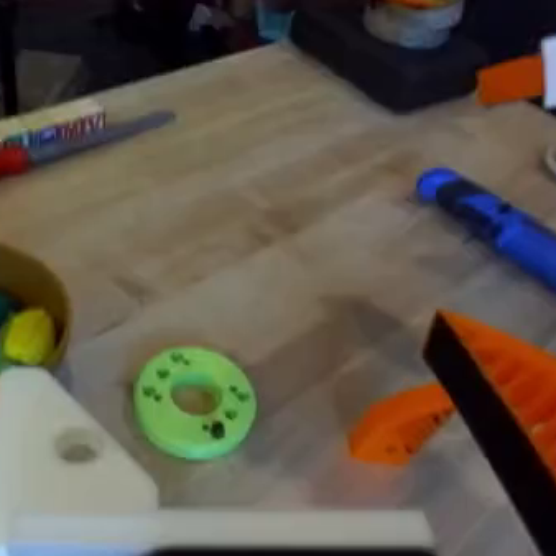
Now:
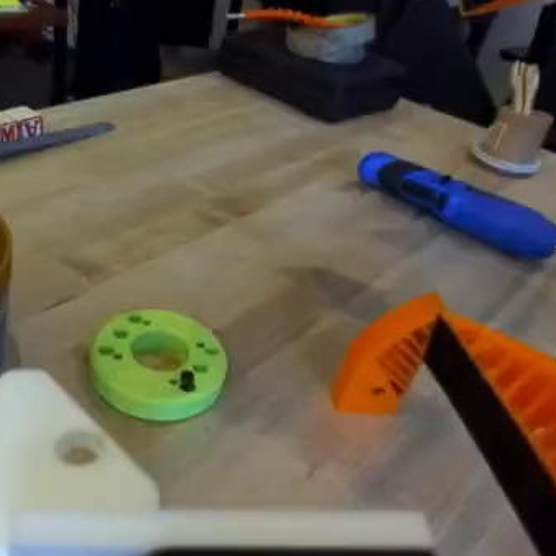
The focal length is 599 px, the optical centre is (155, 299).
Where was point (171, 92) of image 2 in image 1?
[238, 69]
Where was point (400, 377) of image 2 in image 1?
[414, 441]
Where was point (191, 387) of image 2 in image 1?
[221, 435]
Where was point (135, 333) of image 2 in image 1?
[175, 373]
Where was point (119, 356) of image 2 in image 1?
[159, 397]
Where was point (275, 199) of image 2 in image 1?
[327, 213]
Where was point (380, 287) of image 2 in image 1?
[416, 323]
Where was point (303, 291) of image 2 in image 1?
[339, 326]
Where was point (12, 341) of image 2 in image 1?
[66, 367]
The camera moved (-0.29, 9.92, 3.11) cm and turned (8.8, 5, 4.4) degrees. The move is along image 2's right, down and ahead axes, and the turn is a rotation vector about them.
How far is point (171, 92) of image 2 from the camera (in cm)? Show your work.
Match in image 1: (238, 69)
Lens distortion: small
Corrected for the turn = (238, 69) rotated by (-8.8, -5, -4.4) degrees = (169, 167)
Parallax in y = 167 - 92 = 75 px
Pixels from centre = 167 - 299 = -132 px
Depth = (focal length * move down - pixels from centre * move ahead) / parallax = (599 * 9.92 - (-132) * 3.11) / 75 = (5942.08 - (-410.52)) / 75 = 6352.6 / 75 = 84.7 cm
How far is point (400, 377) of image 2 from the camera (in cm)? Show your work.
Match in image 1: (414, 441)
Lens distortion: small
Corrected for the turn = (414, 441) rotated by (-8.8, -5, -4.4) degrees = (378, 517)
Parallax in y = 517 - 377 = 140 px
Pixels from centre = 517 - 299 = 218 px
Depth = (focal length * move down - pixels from centre * move ahead) / parallax = (599 * 9.92 - 218 * 3.11) / 140 = (5942.08 - 677.98) / 140 = 5264.1 / 140 = 37.6 cm
